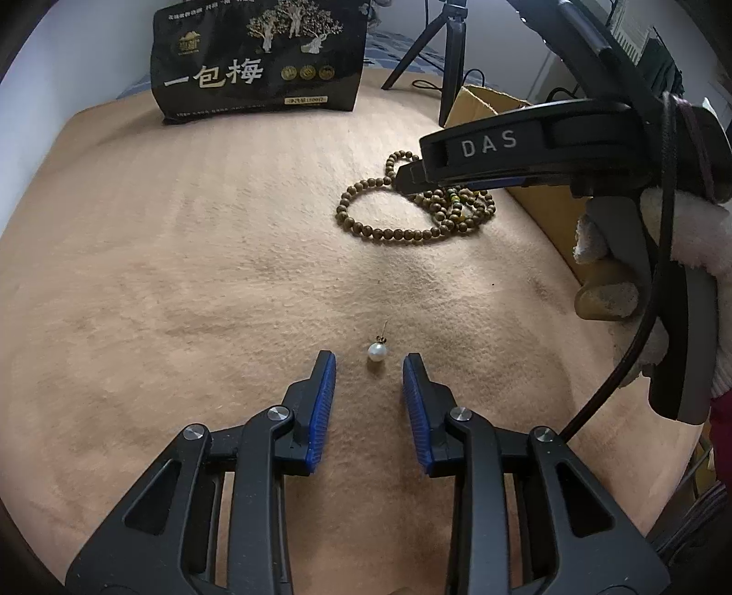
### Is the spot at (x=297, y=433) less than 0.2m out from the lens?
Yes.

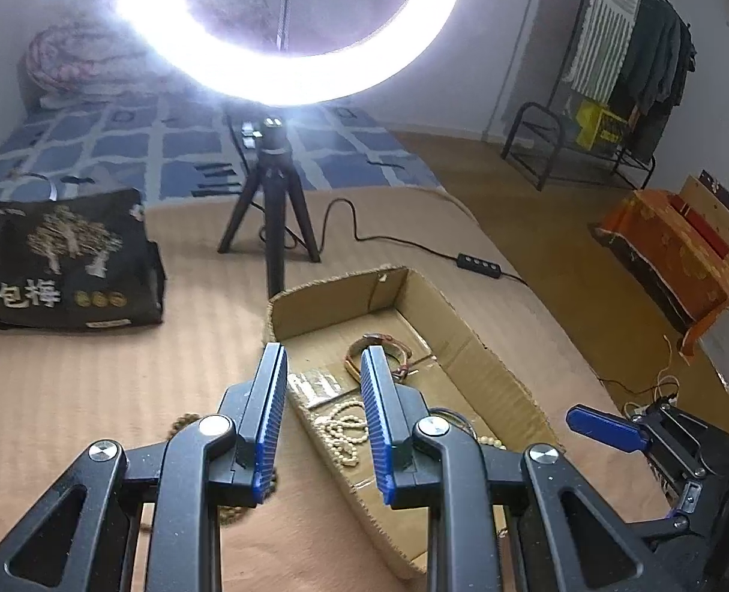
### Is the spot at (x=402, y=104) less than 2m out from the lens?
Yes.

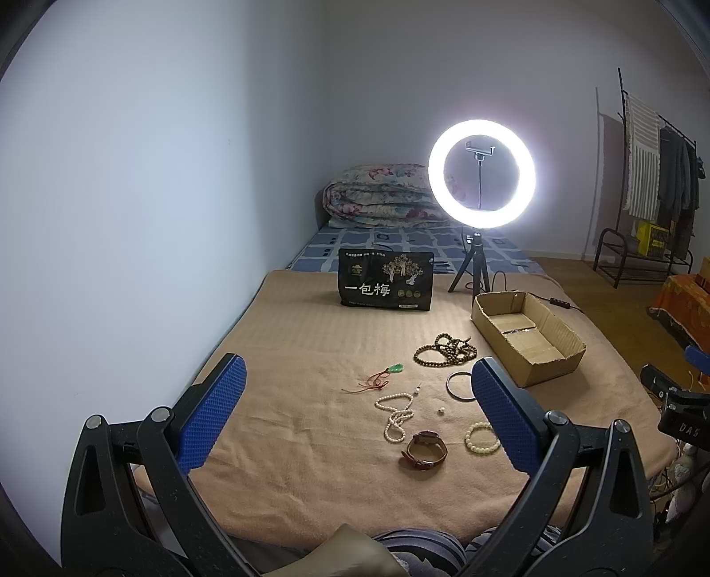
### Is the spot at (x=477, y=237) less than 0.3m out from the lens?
No.

